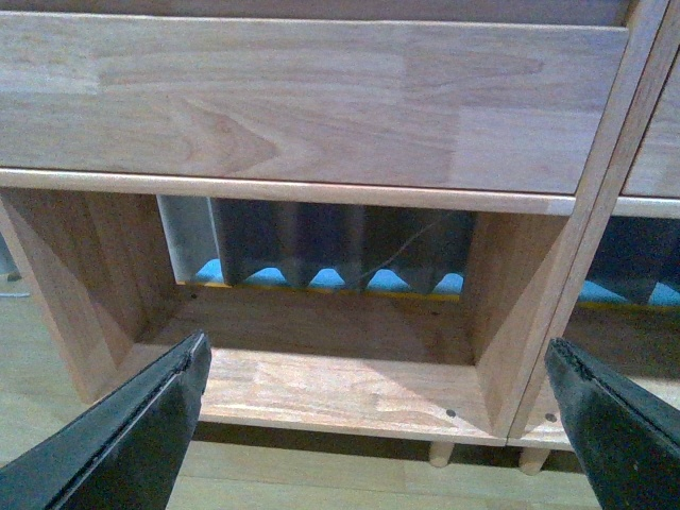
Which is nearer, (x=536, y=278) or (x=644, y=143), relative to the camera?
(x=644, y=143)

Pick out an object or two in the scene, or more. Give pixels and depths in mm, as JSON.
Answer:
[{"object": "pale wooden floor", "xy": [320, 479], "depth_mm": 655}, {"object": "bare bottom cubby", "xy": [320, 372], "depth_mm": 663}]

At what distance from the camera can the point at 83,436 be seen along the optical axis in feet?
0.219

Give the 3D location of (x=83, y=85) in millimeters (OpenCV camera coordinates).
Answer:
(-218, -149, 358)

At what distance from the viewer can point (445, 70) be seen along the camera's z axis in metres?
0.323

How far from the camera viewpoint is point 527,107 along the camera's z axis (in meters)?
0.335

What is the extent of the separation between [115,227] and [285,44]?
43.4 cm

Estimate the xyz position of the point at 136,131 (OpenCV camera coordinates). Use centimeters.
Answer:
(-18.1, -11.5, 37.6)

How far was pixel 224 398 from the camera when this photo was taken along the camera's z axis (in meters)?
0.618

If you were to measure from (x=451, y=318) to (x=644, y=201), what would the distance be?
1.477 feet

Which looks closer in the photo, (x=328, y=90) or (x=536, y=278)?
(x=328, y=90)

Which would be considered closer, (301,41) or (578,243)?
(301,41)

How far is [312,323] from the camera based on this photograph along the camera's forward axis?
775 mm

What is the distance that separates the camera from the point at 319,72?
0.332 metres

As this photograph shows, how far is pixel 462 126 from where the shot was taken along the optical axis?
0.347 m

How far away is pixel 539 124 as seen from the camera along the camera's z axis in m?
0.342

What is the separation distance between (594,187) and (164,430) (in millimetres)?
398

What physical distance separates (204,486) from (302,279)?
396mm
